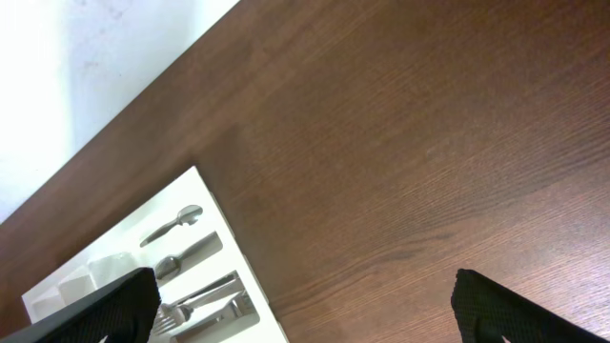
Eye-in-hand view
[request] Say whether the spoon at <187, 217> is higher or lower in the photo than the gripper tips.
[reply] higher
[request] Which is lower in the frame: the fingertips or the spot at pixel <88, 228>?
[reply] the fingertips
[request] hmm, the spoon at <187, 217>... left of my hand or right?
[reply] left
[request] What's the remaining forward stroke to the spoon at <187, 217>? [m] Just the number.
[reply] 0.321
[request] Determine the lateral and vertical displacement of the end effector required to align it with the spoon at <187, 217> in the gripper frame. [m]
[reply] 0.176 left / 0.187 down
